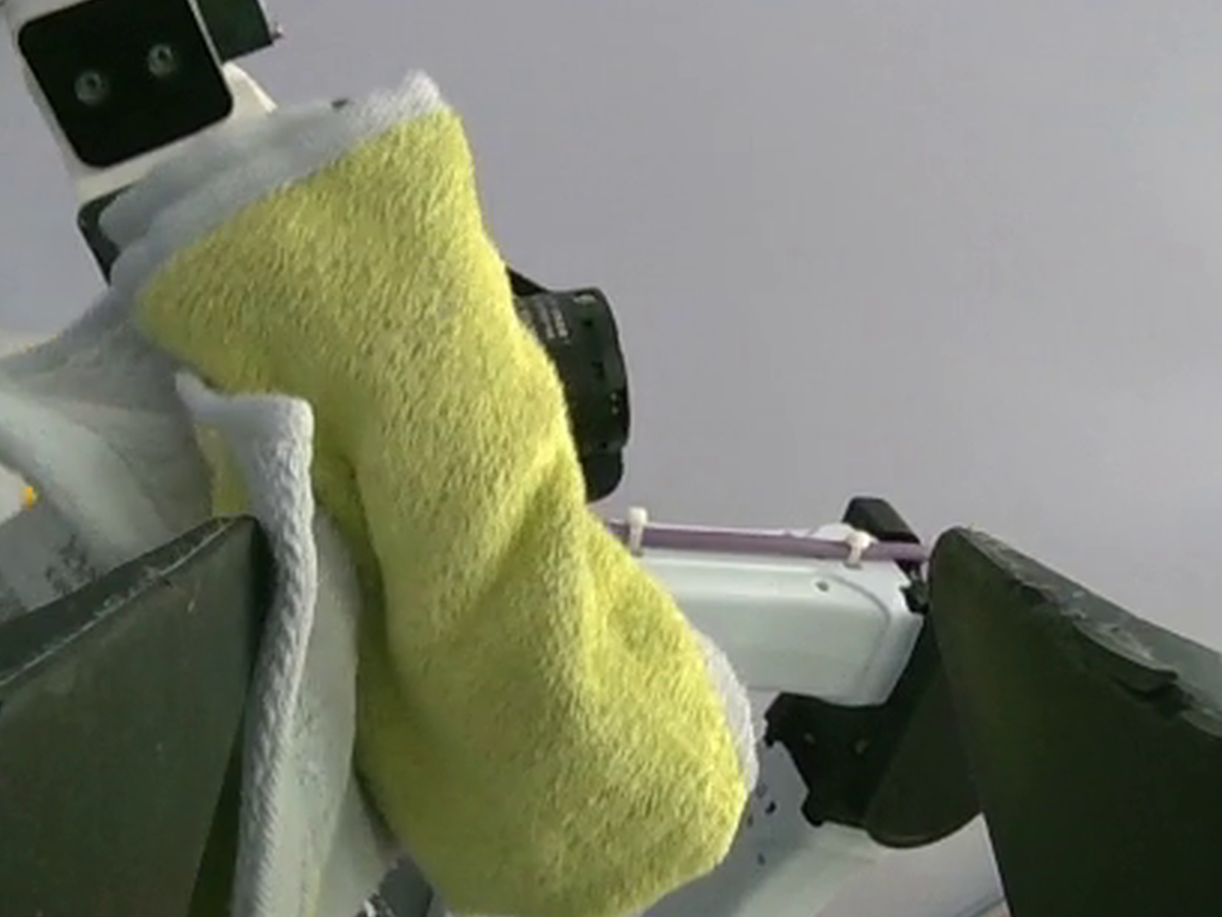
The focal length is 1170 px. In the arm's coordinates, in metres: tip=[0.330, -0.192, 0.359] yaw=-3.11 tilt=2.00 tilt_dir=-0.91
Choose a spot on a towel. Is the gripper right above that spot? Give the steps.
Towel: pixel (488, 572)
Spot straight below the gripper: (285, 784)
Offset right in the picture ≈ -0.003 m
Offset up in the picture ≈ 0.022 m
Picture right, in the arm's axes = (cos(yaw), sin(yaw)) = (cos(-3.11), sin(-3.11)) = (-1.000, -0.032)
Picture up, in the arm's axes = (-sin(yaw), cos(yaw)) = (0.032, -1.000)
Move = offset right × picture right + offset up × picture up = -0.003 × (-1.000, -0.032) + 0.022 × (0.032, -1.000) = (0.004, -0.022) m
Target = tip + move = (0.330, -0.192) + (0.004, -0.022) = (0.334, -0.214) m
Length of the move = √(0.004² + (-0.022)²) = 0.022 m
Lined up (within 0.02 m)? 0.022 ≥ 0.02, so no
